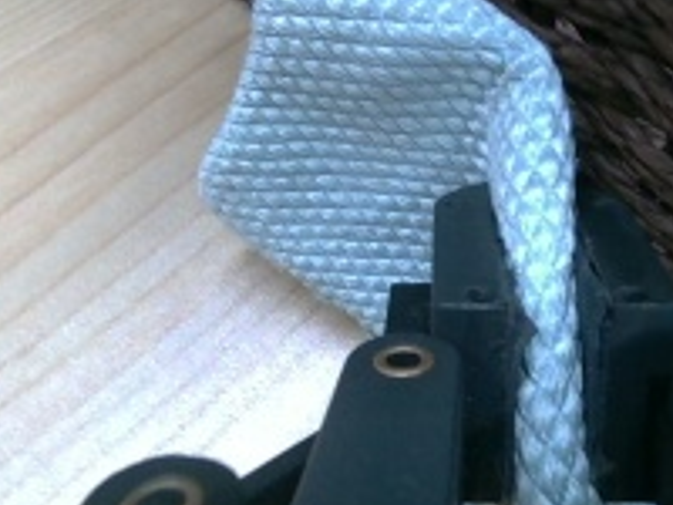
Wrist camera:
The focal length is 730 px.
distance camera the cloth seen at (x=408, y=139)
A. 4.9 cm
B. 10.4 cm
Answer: B.
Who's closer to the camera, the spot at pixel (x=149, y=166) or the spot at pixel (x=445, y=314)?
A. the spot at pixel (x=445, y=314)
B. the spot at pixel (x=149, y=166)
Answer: A.
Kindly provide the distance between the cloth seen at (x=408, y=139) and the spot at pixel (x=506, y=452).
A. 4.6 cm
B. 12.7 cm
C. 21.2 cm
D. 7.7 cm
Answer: A.
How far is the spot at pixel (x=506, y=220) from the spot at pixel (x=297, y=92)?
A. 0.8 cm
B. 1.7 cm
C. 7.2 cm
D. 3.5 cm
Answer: D.
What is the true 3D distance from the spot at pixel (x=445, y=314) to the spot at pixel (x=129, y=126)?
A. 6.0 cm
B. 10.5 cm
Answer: B.
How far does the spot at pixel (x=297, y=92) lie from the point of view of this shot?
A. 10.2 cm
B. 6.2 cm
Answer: A.
